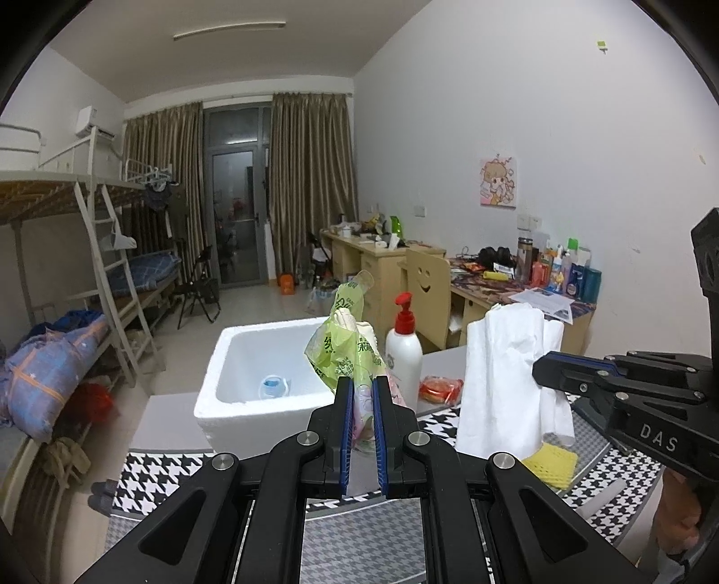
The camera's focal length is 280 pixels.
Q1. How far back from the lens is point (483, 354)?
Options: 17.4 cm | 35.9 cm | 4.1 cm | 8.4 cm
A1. 17.4 cm

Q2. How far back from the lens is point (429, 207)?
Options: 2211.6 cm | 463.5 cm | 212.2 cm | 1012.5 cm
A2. 212.2 cm

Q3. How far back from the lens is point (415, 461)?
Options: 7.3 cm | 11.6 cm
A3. 7.3 cm

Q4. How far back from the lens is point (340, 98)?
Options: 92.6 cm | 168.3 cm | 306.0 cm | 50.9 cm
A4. 306.0 cm

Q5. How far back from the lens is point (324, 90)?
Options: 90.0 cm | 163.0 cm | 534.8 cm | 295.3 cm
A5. 295.3 cm

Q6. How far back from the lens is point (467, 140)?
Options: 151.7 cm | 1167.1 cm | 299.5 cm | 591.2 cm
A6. 151.7 cm

